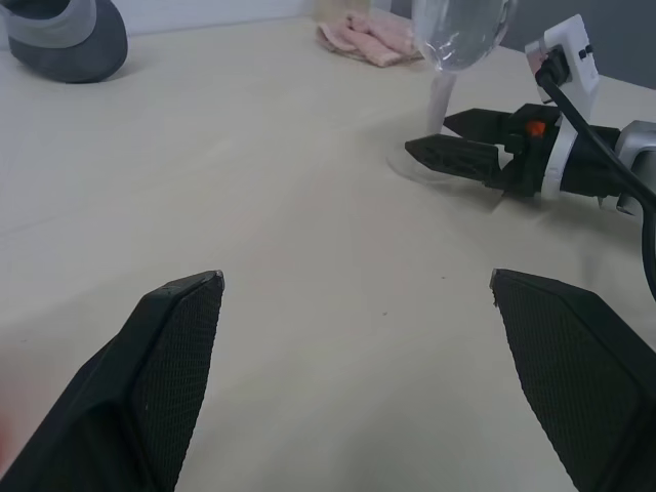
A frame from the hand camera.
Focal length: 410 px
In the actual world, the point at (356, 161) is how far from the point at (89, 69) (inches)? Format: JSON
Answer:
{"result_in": 12.4}
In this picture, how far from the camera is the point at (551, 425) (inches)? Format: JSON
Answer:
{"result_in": 3.0}
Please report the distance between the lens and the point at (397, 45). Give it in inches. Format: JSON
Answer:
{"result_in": 22.2}
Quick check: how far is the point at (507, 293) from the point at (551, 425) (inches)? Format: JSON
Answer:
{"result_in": 1.2}
